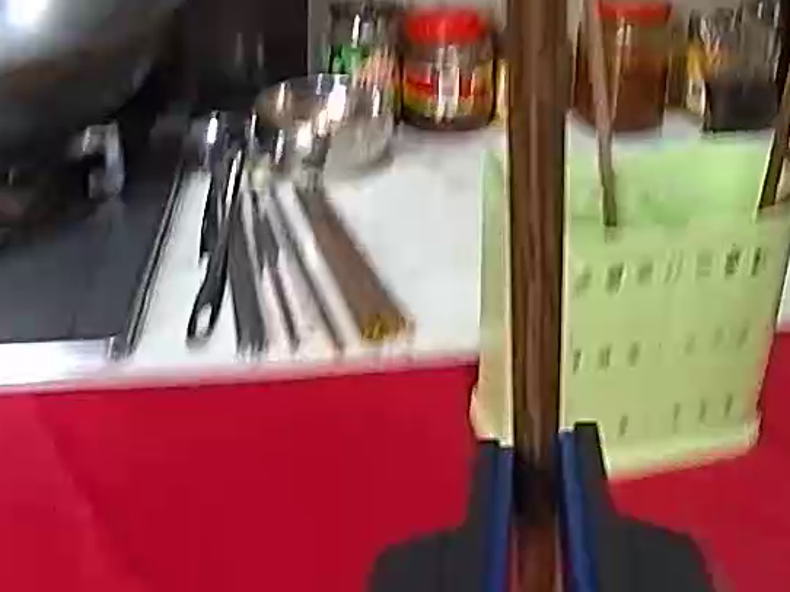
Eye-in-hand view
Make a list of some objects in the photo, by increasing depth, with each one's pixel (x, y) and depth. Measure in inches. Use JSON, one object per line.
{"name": "metal bowl", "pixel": [334, 126], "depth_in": 28.6}
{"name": "red-lidded glass jar", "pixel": [448, 70], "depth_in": 31.8}

